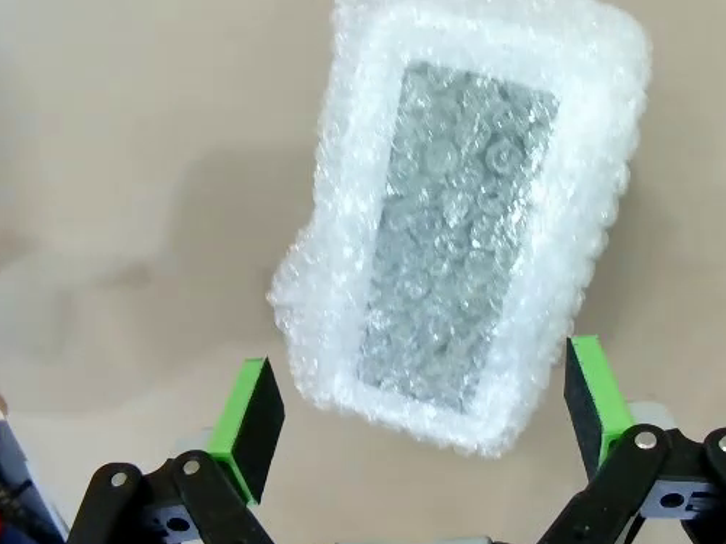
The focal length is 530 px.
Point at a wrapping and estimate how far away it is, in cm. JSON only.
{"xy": [486, 97], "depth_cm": 13.0}
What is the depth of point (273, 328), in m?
0.23
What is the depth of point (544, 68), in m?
0.12
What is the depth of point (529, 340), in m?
0.15
